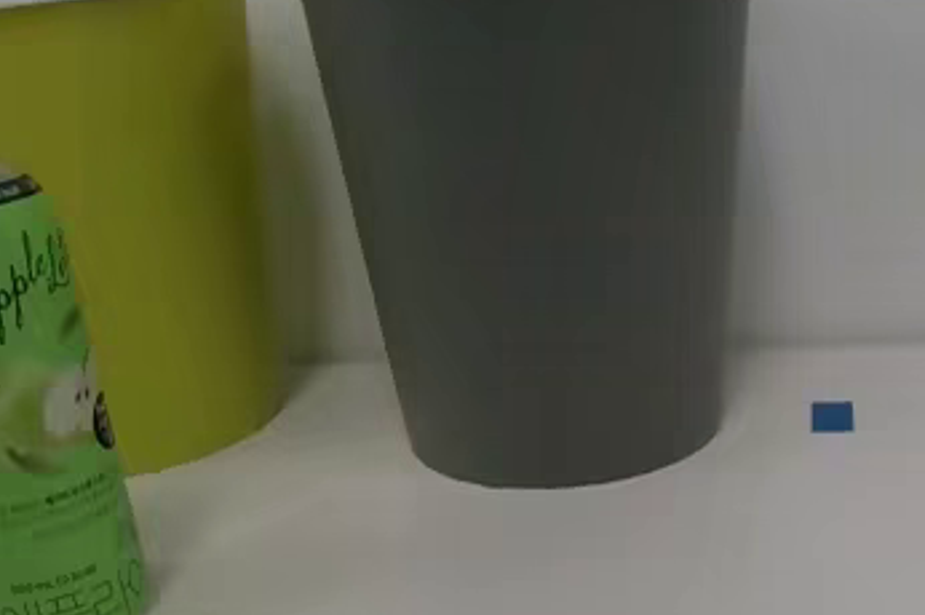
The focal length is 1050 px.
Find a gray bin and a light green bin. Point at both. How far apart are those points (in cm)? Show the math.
Gray bin: pixel (546, 201), depth ≈ 41.2 cm
Light green bin: pixel (135, 217), depth ≈ 49.5 cm
Difference across the image ≈ 18.7 cm
Depth difference = 49.5 - 41.2 = 8.3 cm
Total distance = √(difference across the image² + depth difference²) = √(18.7² + 8.3²) = 20.5 cm
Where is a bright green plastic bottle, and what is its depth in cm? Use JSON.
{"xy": [4, 378], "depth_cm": 34.3}
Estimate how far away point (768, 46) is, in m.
0.546
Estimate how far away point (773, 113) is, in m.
0.558
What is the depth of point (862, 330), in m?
0.590
